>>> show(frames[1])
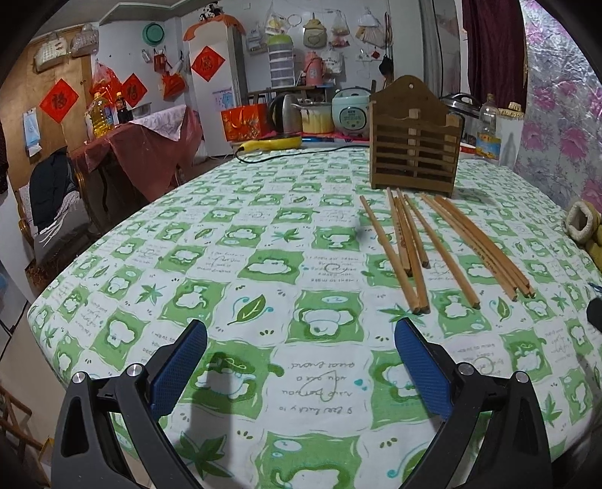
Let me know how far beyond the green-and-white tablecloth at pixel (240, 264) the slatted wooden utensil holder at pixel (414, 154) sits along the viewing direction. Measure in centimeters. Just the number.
11.2

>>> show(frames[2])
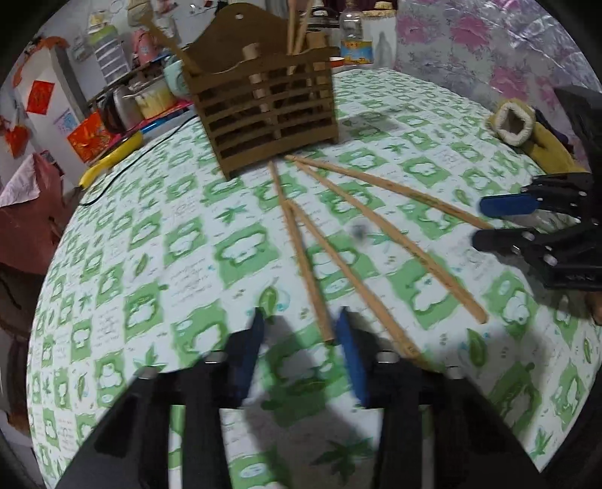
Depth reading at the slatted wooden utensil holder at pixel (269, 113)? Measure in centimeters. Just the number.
19.6

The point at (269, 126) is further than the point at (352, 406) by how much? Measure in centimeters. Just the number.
11.2

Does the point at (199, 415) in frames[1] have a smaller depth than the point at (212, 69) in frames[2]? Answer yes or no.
Yes

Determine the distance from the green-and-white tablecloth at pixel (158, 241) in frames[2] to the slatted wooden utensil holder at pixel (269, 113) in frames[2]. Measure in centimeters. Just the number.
16.3

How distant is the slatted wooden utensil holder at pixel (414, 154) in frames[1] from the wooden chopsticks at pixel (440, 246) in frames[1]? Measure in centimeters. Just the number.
18.2

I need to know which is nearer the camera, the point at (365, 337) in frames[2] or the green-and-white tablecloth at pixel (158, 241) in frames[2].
point at (365, 337) in frames[2]

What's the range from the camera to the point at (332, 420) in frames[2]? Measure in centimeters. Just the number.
9.1

